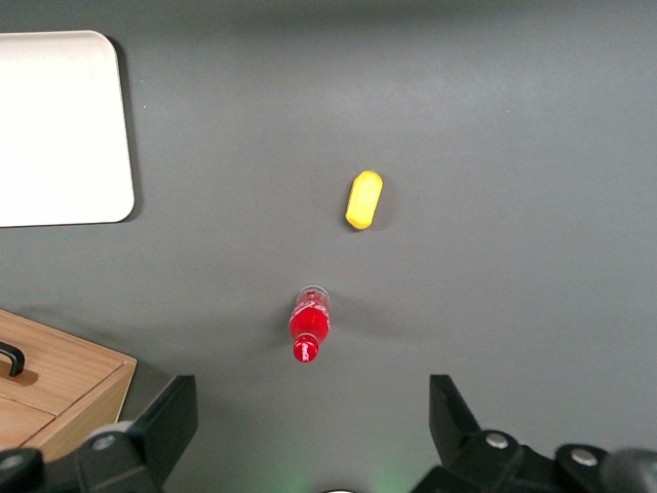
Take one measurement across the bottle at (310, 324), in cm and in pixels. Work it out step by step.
True span ~ 5.0 cm
Endpoints: (290, 324), (329, 324)
Span in the image = 329 - 290 = 39 px
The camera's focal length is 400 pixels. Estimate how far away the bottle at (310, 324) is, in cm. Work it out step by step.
Distance from the camera = focal length * true span / span in the image = 400 * 5.0 / 39 = 51.3 cm
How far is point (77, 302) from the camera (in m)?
0.606
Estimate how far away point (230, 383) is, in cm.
63.4
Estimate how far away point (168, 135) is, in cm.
57.2
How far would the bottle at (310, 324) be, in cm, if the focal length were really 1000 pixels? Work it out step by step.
Distance from the camera = focal length * true span / span in the image = 1000 * 5.0 / 39 = 128.2 cm
